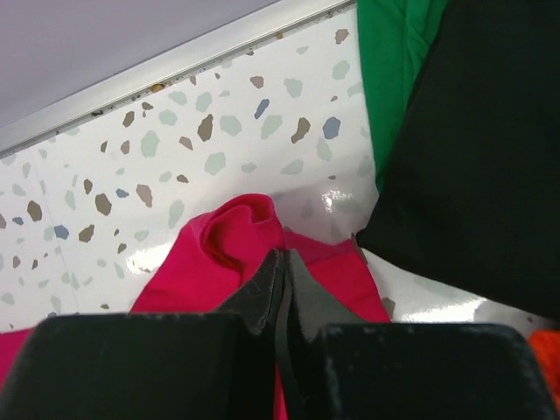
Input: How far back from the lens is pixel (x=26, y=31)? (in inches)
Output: 8.4 in
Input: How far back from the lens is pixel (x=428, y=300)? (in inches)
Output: 9.4 in
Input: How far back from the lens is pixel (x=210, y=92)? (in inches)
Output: 10.3 in
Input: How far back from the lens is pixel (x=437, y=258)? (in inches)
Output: 8.0 in
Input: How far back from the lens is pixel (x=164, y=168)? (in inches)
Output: 10.7 in
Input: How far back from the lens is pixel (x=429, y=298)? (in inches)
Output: 9.4 in
